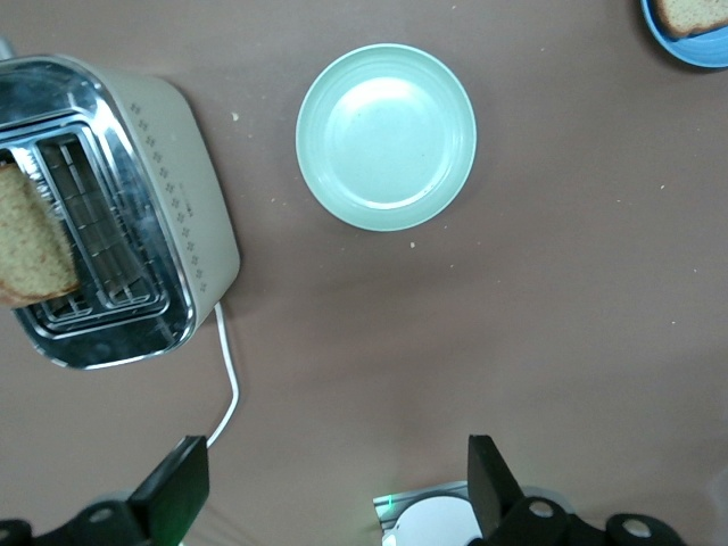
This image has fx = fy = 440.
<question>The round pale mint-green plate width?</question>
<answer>199 millimetres.</answer>
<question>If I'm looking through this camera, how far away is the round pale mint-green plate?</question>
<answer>500 millimetres.</answer>
